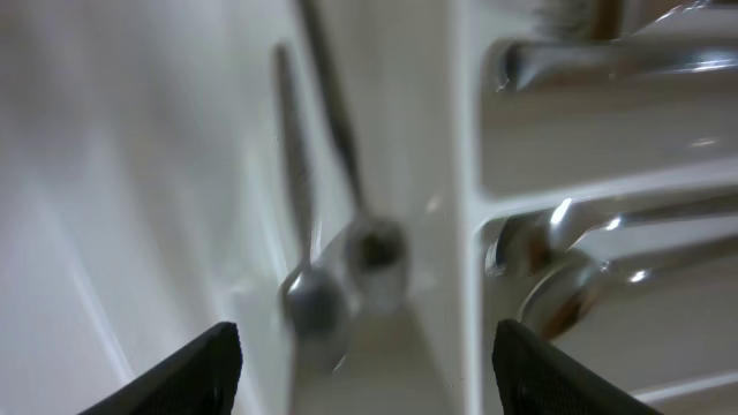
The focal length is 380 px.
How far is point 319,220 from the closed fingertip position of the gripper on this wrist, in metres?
0.077

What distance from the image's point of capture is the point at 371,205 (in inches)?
6.30

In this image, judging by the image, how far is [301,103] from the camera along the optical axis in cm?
14.6

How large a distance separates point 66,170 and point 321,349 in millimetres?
130

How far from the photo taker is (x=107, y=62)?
0.432 ft

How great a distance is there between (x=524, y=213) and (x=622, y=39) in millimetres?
80

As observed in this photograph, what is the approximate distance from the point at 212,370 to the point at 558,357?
70 mm

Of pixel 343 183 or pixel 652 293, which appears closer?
pixel 343 183

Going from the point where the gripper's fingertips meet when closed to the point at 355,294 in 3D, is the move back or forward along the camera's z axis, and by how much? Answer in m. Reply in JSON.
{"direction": "forward", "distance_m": 0.079}

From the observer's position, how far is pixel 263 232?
16.0cm

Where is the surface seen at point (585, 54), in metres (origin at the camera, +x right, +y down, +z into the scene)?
(0.086, -0.062, 0.149)

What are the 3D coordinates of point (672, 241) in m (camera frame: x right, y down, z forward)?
(0.155, 0.017, 0.189)

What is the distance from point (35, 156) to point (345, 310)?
13.7cm

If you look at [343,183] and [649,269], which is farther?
[649,269]

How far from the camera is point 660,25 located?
5.86 inches

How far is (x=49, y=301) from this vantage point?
15.7cm

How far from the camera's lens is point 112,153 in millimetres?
142

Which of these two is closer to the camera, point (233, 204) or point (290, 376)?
point (233, 204)

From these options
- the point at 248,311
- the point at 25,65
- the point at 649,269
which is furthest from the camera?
the point at 649,269

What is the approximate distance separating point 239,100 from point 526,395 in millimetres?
132

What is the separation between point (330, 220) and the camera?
16.4cm

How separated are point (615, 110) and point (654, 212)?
6.0 cm

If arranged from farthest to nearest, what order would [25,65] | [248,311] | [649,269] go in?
[649,269]
[248,311]
[25,65]

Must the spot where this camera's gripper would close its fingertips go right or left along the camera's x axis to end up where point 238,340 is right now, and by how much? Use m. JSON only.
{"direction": "left", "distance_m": 0.033}

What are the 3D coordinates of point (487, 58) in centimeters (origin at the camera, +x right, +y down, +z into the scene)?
(4.5, -5.8, 14.4)

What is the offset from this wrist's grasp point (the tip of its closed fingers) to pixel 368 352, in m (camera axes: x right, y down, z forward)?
(0.000, 0.037, 0.088)

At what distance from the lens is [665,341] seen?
0.192 meters
